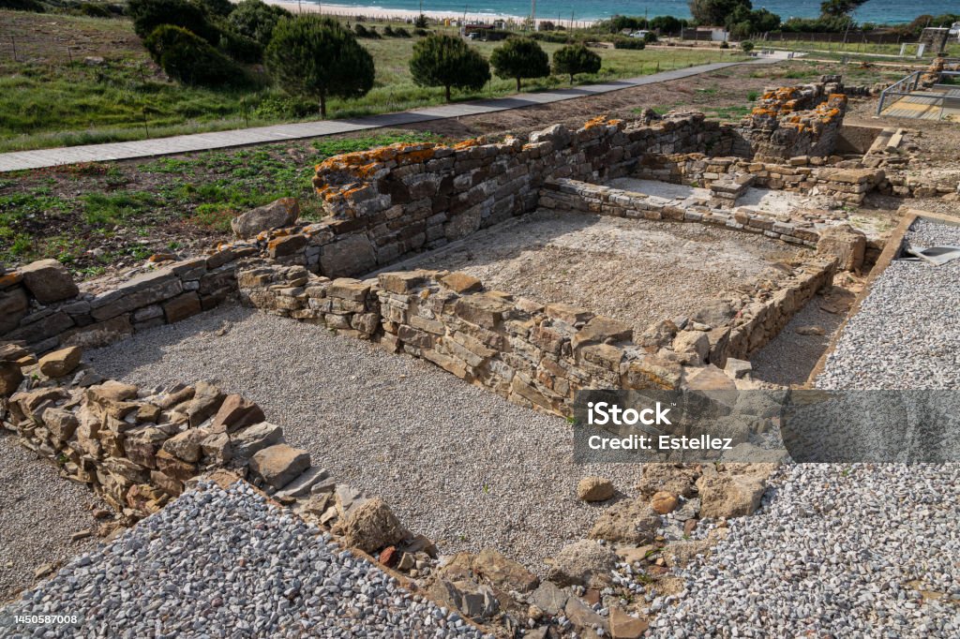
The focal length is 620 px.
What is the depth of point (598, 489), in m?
5.688
